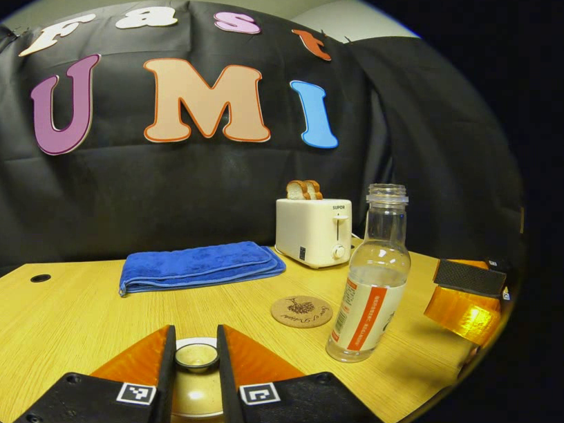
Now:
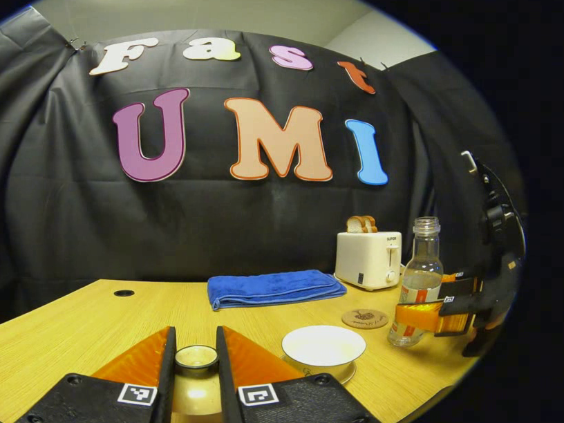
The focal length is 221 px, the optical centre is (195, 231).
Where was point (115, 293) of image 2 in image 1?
[31, 279]
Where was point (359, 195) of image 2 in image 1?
[302, 158]
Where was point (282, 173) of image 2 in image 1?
[207, 133]
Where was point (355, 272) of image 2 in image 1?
[296, 246]
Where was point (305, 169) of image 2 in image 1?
[237, 129]
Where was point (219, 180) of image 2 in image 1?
[134, 145]
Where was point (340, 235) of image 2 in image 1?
[279, 202]
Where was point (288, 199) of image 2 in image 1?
[216, 162]
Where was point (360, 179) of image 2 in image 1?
[304, 141]
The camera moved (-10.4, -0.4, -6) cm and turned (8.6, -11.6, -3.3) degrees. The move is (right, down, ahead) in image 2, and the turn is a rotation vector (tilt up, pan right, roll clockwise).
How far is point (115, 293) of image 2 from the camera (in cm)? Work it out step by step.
Match in image 1: (31, 279)
Lens distortion: too large to triangulate
Depth by eye ≈ 52.3 cm
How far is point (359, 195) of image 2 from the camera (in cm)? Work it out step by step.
Match in image 1: (302, 158)
Lens distortion: too large to triangulate
Depth by eye ≈ 59.0 cm
